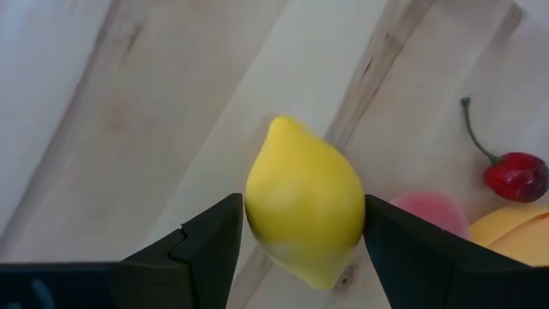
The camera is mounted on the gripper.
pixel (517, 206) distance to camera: 12.8 cm.
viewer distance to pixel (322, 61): 12.2 cm.
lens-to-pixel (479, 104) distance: 13.4 cm.
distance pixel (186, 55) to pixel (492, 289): 12.0 cm.
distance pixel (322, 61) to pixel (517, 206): 11.3 cm.
